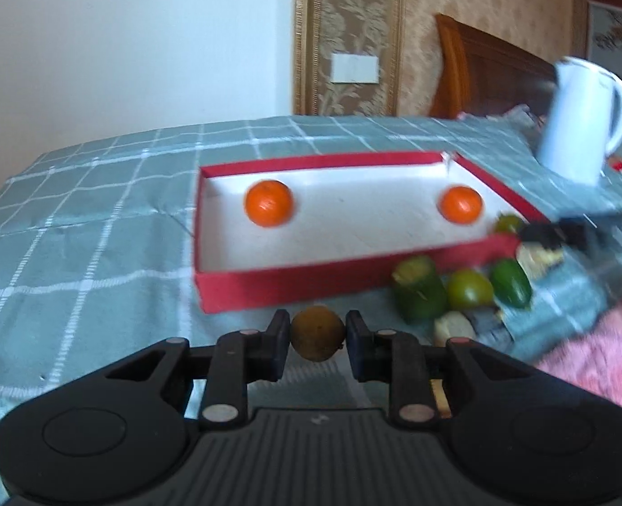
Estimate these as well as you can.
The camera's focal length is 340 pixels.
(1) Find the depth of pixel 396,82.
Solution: 100.8 centimetres
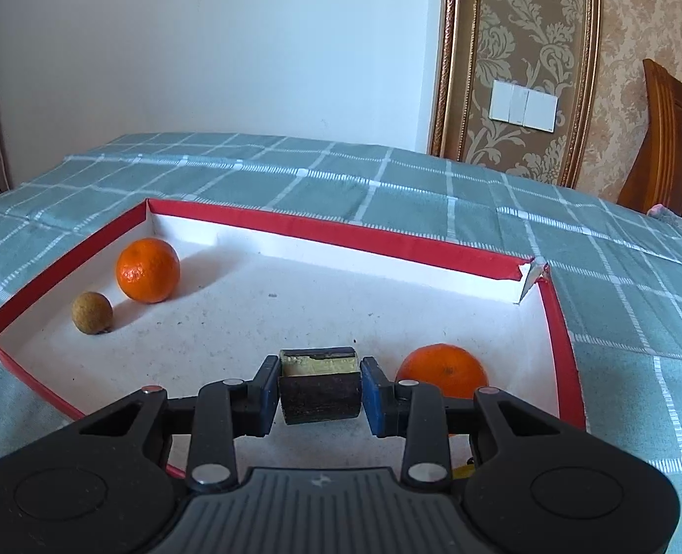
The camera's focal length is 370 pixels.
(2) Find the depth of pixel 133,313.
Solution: 21.2 centimetres
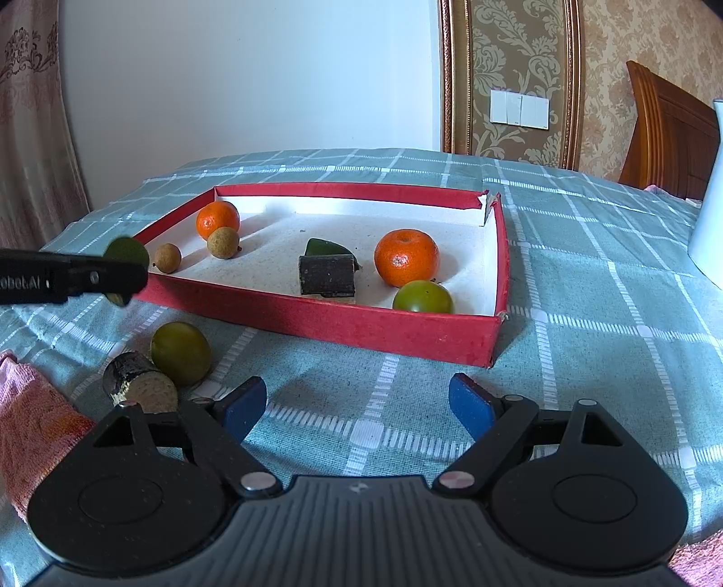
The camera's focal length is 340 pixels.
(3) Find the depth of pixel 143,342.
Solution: 20.1 centimetres
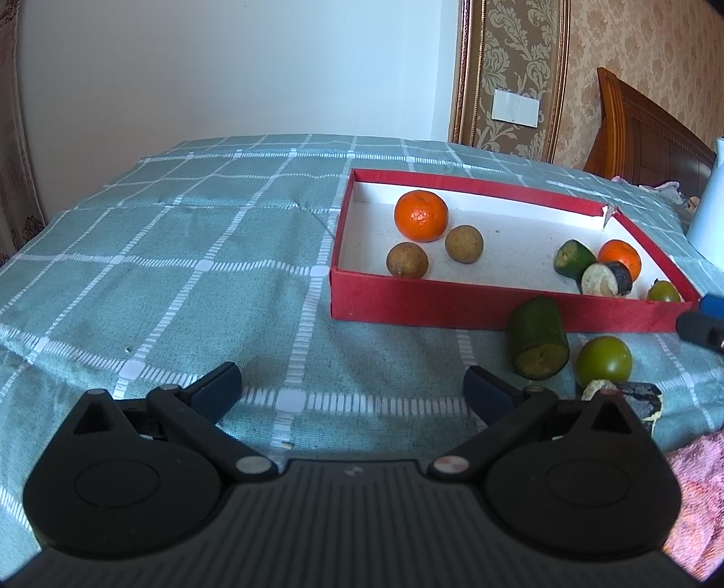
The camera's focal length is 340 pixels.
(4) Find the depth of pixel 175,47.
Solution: 59.9 centimetres
